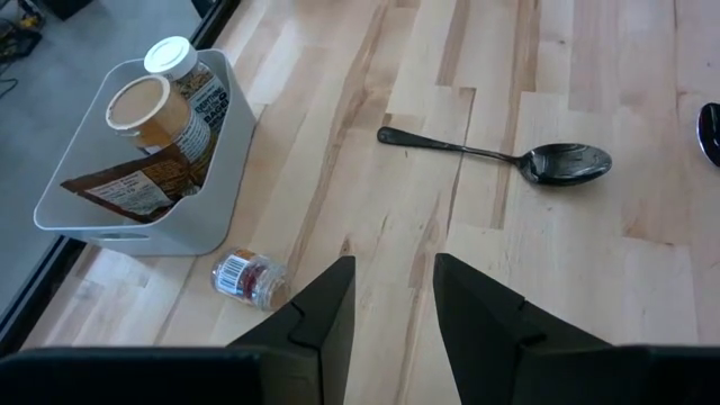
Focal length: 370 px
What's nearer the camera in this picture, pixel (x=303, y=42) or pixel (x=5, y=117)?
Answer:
Pixel (x=303, y=42).
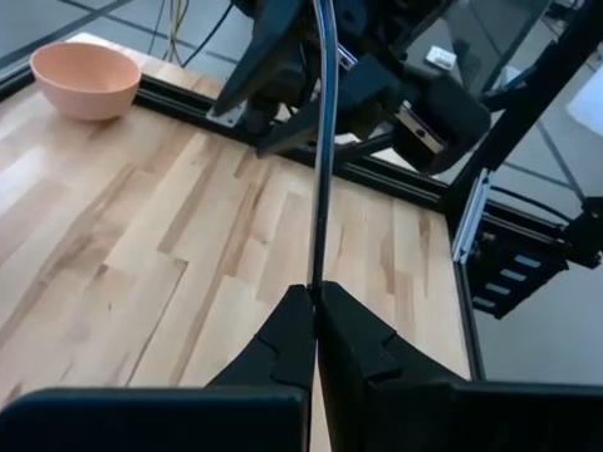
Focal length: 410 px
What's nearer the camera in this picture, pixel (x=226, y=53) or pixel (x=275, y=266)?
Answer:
Pixel (x=275, y=266).
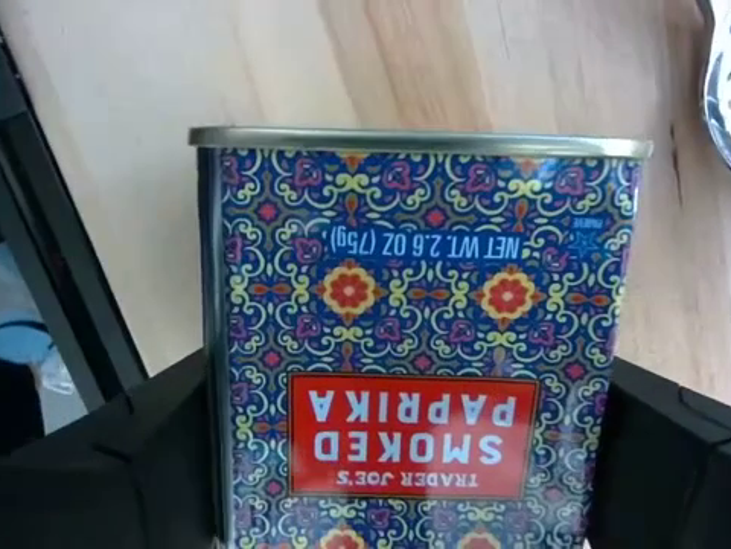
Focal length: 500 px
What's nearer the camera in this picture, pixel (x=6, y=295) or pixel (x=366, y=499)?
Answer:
Pixel (x=366, y=499).
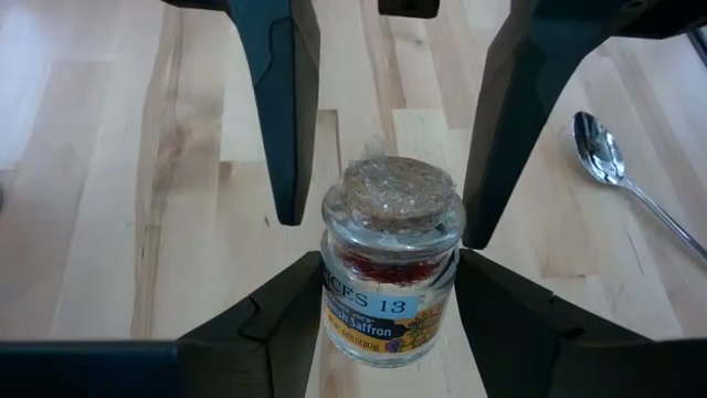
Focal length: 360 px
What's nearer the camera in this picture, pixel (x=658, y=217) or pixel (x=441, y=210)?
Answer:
Pixel (x=441, y=210).
